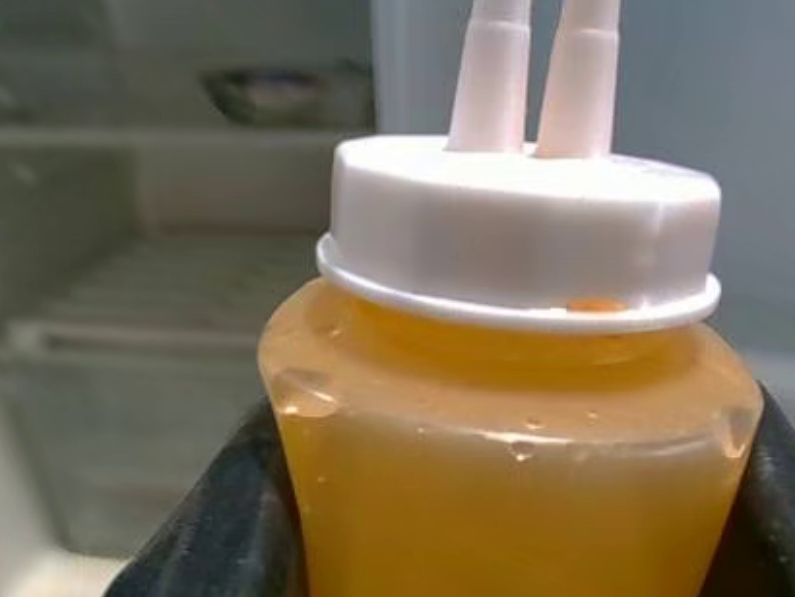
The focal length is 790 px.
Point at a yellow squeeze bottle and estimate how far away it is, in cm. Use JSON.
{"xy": [516, 419], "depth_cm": 6.0}
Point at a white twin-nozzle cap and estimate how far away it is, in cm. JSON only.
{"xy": [477, 225], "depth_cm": 6.0}
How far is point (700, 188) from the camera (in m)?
0.066
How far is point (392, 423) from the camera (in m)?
0.060
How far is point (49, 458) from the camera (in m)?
0.706
